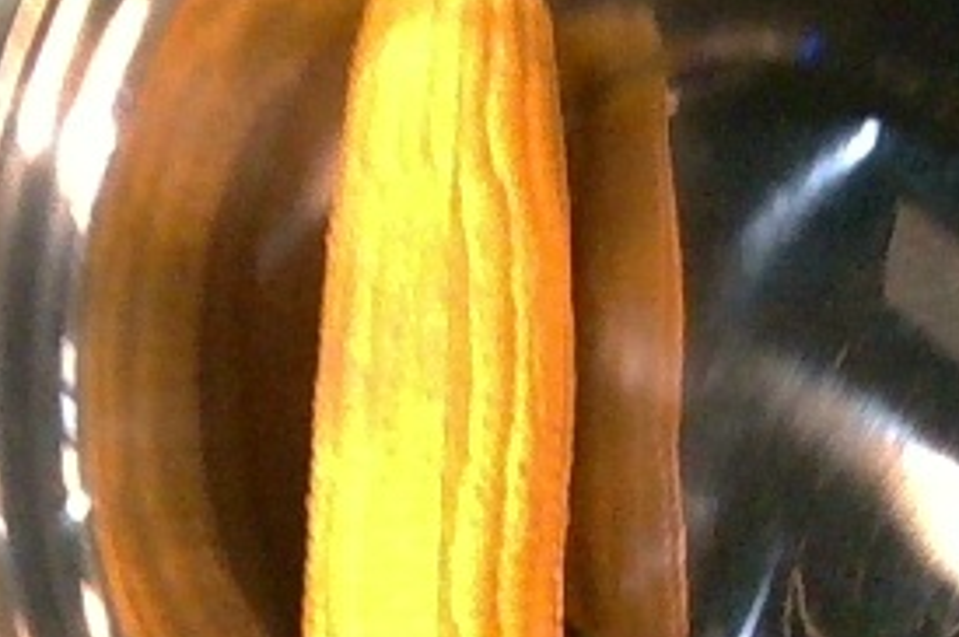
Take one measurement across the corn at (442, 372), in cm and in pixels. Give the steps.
Actual span ≈ 4.5 cm
Edge pixels: (319, 366), (571, 379)
Apparent span = √((571 - 319)² + (379 - 366)²) = 252 px
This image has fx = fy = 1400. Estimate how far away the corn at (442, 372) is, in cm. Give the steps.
Distance = focal length · actual span / apparent span = 1400 · 4.5 / 252 = 25.0 cm
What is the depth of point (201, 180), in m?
0.276
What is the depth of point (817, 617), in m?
0.270
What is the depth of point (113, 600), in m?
0.269
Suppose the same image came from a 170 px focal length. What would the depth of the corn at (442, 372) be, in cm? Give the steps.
Distance = focal length · actual span / apparent span = 170 · 4.5 / 252 = 3.0 cm
